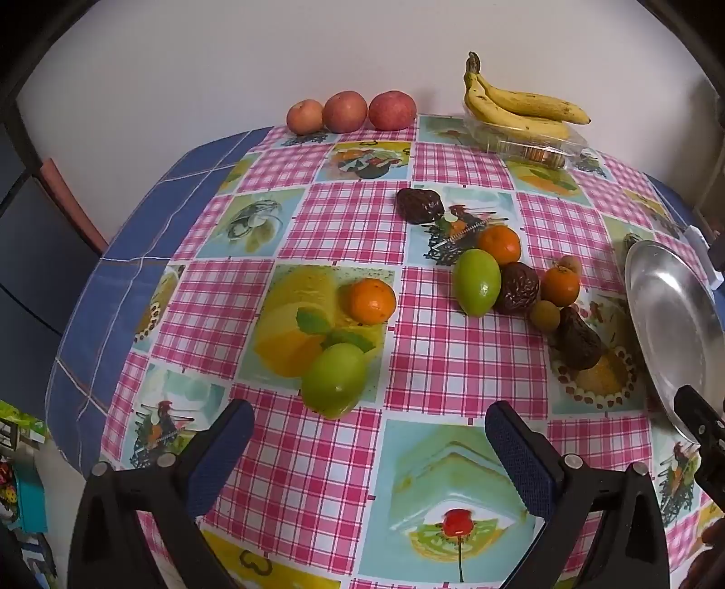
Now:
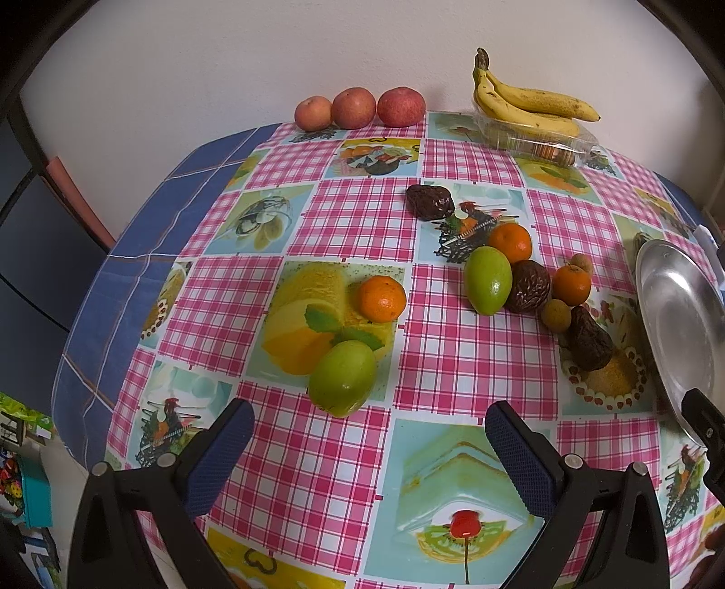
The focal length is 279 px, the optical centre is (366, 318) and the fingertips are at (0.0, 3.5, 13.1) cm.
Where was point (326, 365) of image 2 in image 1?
[318, 367]
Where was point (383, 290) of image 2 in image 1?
[372, 292]
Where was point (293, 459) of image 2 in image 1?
[286, 460]
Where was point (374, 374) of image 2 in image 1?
[365, 375]
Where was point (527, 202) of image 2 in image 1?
[516, 204]
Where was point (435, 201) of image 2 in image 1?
[424, 205]
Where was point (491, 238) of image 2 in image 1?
[480, 241]
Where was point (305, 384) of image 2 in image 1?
[297, 386]
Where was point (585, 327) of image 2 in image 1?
[573, 327]
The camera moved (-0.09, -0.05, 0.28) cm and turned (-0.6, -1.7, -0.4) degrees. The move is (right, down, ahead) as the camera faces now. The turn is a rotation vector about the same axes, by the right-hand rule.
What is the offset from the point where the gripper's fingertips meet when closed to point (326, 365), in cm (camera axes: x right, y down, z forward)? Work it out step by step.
Match in image 1: (318, 367)
Lens distortion: small
Corrected for the turn = (318, 367) rotated by (0.6, 1.7, 0.4) degrees = (326, 363)
Disparity in y = 363 - 365 = -2 px, too small to triangulate
Depth: about 16.7 cm
Right of the camera = (x - centre x) * depth / focal length = (326 - 366) * 16.7 / 279 = -2.4 cm
Down from the camera = (y - centre y) * depth / focal length = (365 - 318) * 16.7 / 279 = 2.8 cm
Offset = (right, down, depth) - fingertips = (-2.4, 2.8, 16.7) - (0.0, 3.5, 13.1) = (-2.4, -0.7, 3.6) cm
If I closed now, would that point be between the fingertips? no
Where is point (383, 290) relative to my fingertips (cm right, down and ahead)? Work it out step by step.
Match in image 1: (372, 292)
Lens distortion: small
Corrected for the turn = (372, 292) rotated by (0.6, 1.7, 0.4) degrees = (380, 289)
Disparity in x = 380 - 383 = -3 px, too small to triangulate
Depth: about 19.2 cm
Right of the camera = (x - centre x) * depth / focal length = (383 - 366) * 19.2 / 279 = 1.2 cm
Down from the camera = (y - centre y) * depth / focal length = (290 - 318) * 19.2 / 279 = -1.9 cm
Offset = (right, down, depth) - fingertips = (1.2, -1.9, 19.2) - (0.0, 3.5, 13.1) = (1.2, -5.4, 6.1) cm
If I closed now, would that point be between the fingertips? no
